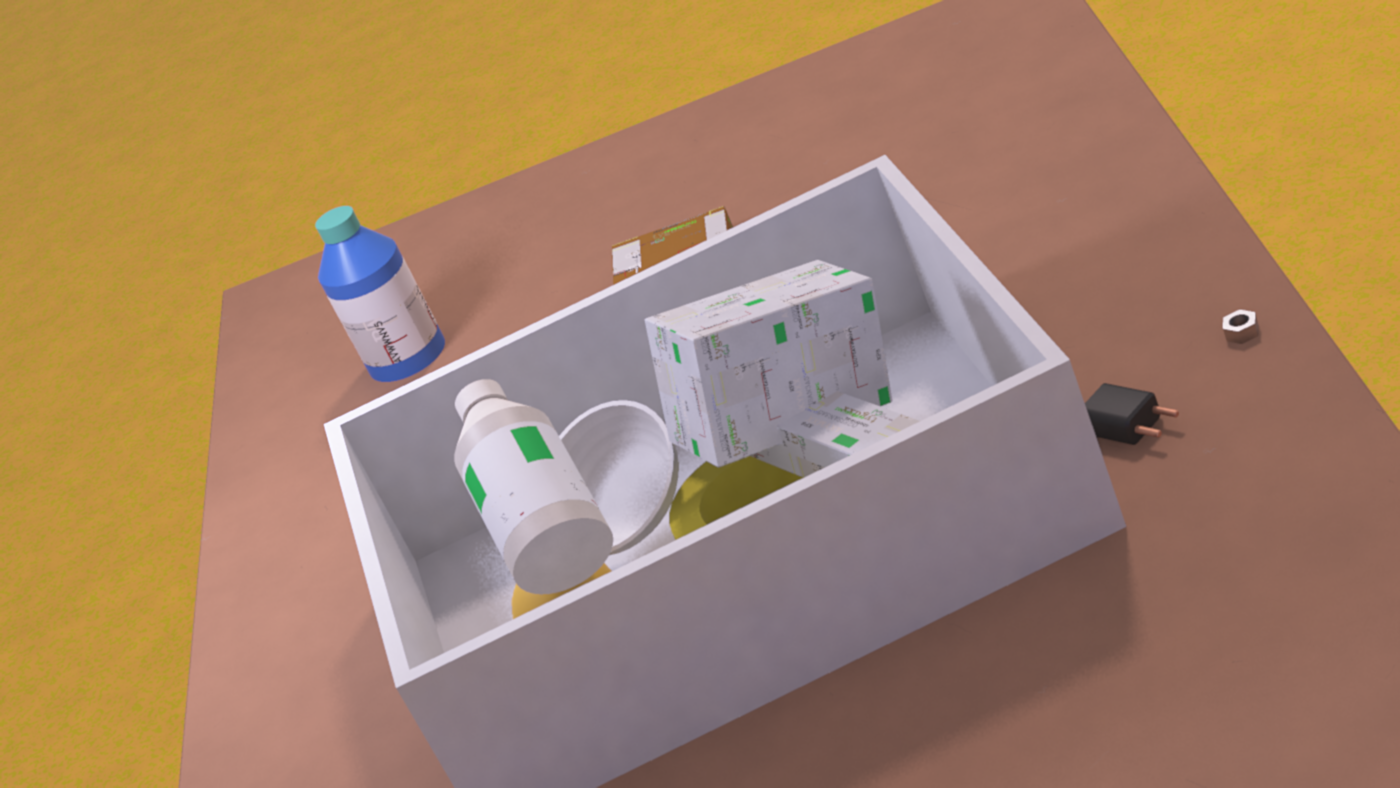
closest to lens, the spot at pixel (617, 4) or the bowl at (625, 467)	the bowl at (625, 467)
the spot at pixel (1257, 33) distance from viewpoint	3.2 metres
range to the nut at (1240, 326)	1.4 metres
